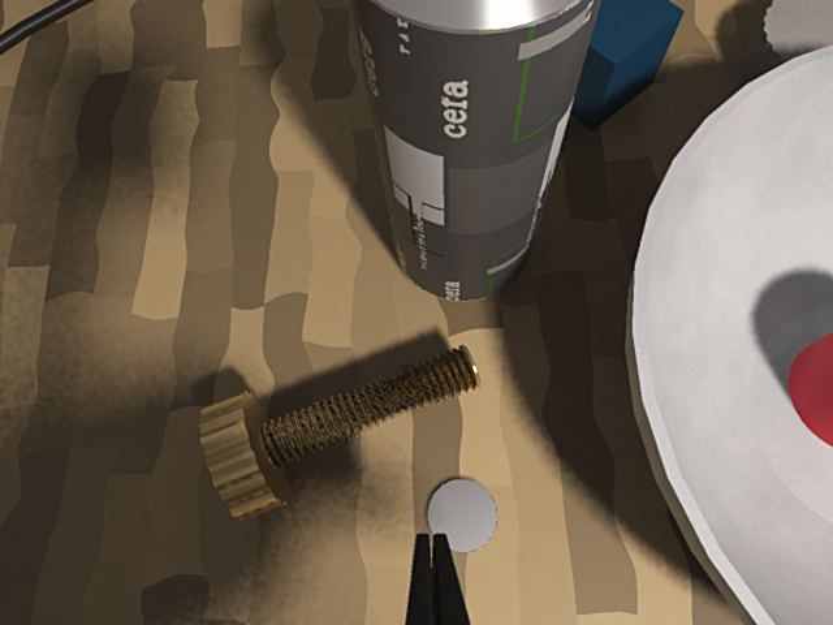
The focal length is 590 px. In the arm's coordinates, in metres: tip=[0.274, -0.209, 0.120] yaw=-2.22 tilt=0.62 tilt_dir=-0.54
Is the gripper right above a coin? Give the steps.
Coin: pixel (464, 514)
Going straight down, the gripper lands at: (436, 554)
Error right in the picture ≈ 0.010 m
Error up in the picture ≈ 0.012 m
Picture right, in the arm's axes = (cos(yaw), sin(yaw)) = (cos(-2.22), sin(-2.22)) = (-0.605, -0.797)
Picture up, in the arm's axes = (-sin(yaw), cos(yaw)) = (0.797, -0.605)
Move = error right * picture right + error up * picture up = 0.010 * (-0.605, -0.797) + 0.012 * (0.797, -0.605) = (0.004, -0.015) m
New position = tip + move = (0.274, -0.209) + (0.004, -0.015) = (0.278, -0.224) m
Length of the move = sqrt(0.004^2 + (-0.015)^2) = 0.016 m
Lined up (within 0.02 m)? 0.016 < 0.02, so yes
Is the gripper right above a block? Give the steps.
Block: pixel (622, 56)
Going straight down, the gripper lands at: (436, 554)
Error right in the picture ≈ 0.070 m
Error up in the picture ≈ 0.170 m
Picture right, in the arm's axes = (cos(yaw), sin(yaw)) = (cos(-2.22), sin(-2.22)) = (-0.605, -0.797)
Picture up, in the arm's axes = (-sin(yaw), cos(yaw)) = (0.797, -0.605)
Move = error right * picture right + error up * picture up = 0.070 * (-0.605, -0.797) + 0.170 * (0.797, -0.605) = (0.093, -0.159) m
New position = tip + move = (0.274, -0.209) + (0.093, -0.159) = (0.367, -0.368) m
Length of the move = sqrt(0.093^2 + (-0.159)^2) = 0.184 m
Lined up (within 0.02 m)? 0.184 >= 0.02, so no
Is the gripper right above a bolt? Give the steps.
Bolt: pixel (263, 447)
Going straight down, the gripper lands at: (436, 554)
Error right in the picture ≈ -0.052 m
Error up in the picture ≈ 0.031 m
Picture right, in the arm's axes = (cos(yaw), sin(yaw)) = (cos(-2.22), sin(-2.22)) = (-0.605, -0.797)
Picture up, in the arm's axes = (-sin(yaw), cos(yaw)) = (0.797, -0.605)
Move = error right * picture right + error up * picture up = -0.052 * (-0.605, -0.797) + 0.031 * (0.797, -0.605) = (0.056, 0.023) m
New position = tip + move = (0.274, -0.209) + (0.056, 0.023) = (0.330, -0.186) m
Length of the move = sqrt(0.056^2 + 0.023^2) = 0.061 m
Lined up (within 0.02 m)? 0.061 >= 0.02, so no
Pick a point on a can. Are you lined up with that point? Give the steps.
Can: pixel (469, 128)
Going straight down, the gripper lands at: (436, 554)
Error right in the picture ≈ 0.010 m
Error up in the picture ≈ 0.088 m
Picture right, in the arm's axes = (cos(yaw), sin(yaw)) = (cos(-2.22), sin(-2.22)) = (-0.605, -0.797)
Picture up, in the arm's axes = (-sin(yaw), cos(yaw)) = (0.797, -0.605)
Move = error right * picture right + error up * picture up = 0.010 * (-0.605, -0.797) + 0.088 * (0.797, -0.605) = (0.064, -0.061) m
New position = tip + move = (0.274, -0.209) + (0.064, -0.061) = (0.338, -0.270) m
Length of the move = sqrt(0.064^2 + (-0.061)^2) = 0.088 m
Lined up (within 0.02 m)? 0.088 >= 0.02, so no
